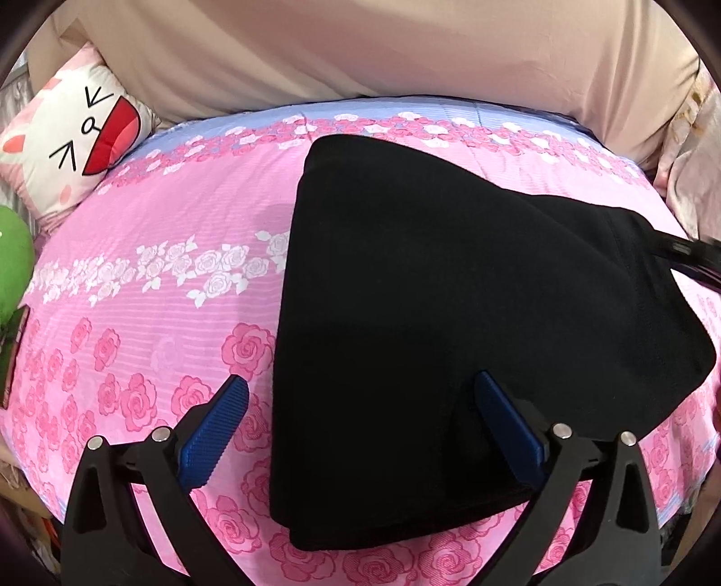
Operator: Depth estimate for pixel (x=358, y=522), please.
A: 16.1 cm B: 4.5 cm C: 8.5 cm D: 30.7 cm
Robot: C
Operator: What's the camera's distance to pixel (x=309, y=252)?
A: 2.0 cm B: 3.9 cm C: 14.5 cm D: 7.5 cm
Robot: C
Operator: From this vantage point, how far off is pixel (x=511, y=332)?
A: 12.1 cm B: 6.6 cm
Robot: A
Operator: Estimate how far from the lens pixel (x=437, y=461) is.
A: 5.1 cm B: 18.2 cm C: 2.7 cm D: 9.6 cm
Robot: D
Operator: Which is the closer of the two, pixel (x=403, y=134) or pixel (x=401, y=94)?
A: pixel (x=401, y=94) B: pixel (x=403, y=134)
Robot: B
